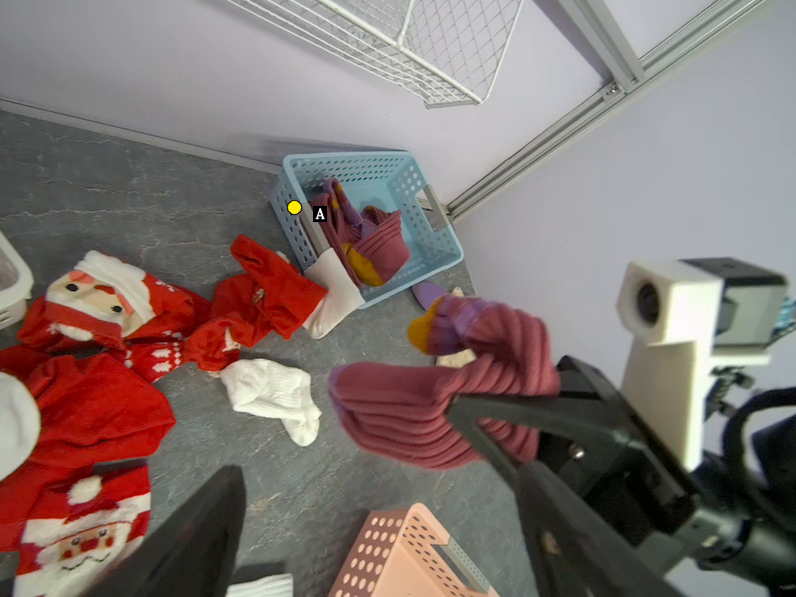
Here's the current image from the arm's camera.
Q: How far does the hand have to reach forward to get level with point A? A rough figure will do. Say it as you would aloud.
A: three hundred eighty-six millimetres
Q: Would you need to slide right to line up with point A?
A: no
